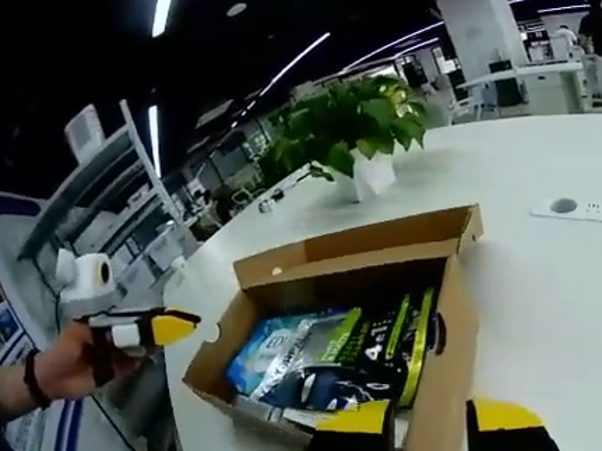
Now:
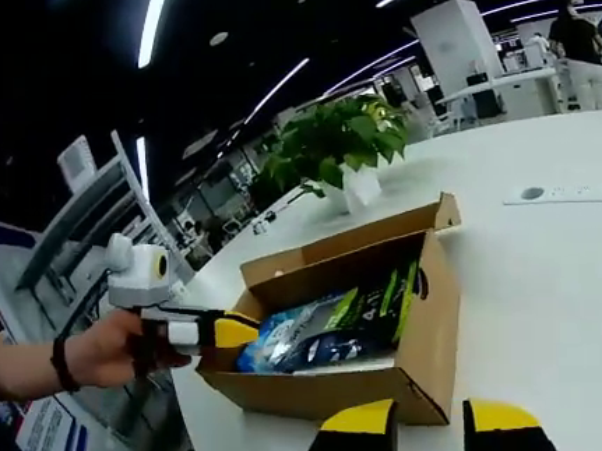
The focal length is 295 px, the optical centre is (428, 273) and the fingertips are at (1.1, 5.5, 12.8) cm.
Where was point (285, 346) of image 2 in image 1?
[280, 367]
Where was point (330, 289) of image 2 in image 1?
[331, 299]
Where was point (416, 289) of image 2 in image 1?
[432, 340]
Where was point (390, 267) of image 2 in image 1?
[401, 292]
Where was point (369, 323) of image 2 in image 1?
[373, 365]
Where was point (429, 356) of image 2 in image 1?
[441, 423]
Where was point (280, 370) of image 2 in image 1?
[269, 402]
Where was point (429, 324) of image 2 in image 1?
[444, 385]
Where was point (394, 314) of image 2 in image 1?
[403, 359]
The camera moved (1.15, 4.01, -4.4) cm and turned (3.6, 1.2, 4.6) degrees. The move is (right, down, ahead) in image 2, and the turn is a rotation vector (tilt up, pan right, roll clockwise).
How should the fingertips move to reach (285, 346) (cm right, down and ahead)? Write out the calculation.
Match in image 1: (280, 367)
Lens distortion: too large to triangulate
Estimated depth ≈ 28.2 cm
Right of the camera ≈ -15.3 cm
Down from the camera ≈ 7.9 cm
Offset = (right, down, depth) - fingertips = (-15.3, 7.9, 28.2) - (1.1, 5.5, 12.8) = (-16.4, 2.4, 15.4) cm
If I closed now, would that point be between the fingertips? no
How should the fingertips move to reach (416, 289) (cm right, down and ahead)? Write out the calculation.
Match in image 1: (432, 340)
Lens distortion: small
With the camera's turn undone = (432, 340) rotated by (-3.6, -1.2, -4.6) degrees = (432, 359)
Disparity in y = 359 - 289 = 70 px
Pixels from centre = 359 - 273 = 86 px
Depth = (focal length · move down - pixels from centre · move ahead) / disparity = (295 · 4.01 - 86 · (-4.4)) / 70 = (1182.95 - (-378.4)) / 70 = 1561.35 / 70 = 22.3 cm
Right of the camera = (x - centre x) · depth / focal length = (416 - 428) · 22.3 / 295 = -0.9 cm
Down from the camera = (y - centre y) · depth / focal length = (289 - 273) · 22.3 / 295 = 1.2 cm
Offset = (right, down, depth) - fingertips = (-0.9, 1.2, 22.3) - (1.1, 5.5, 12.8) = (-2.0, -4.3, 9.5) cm
If I closed now, would that point be between the fingertips? no
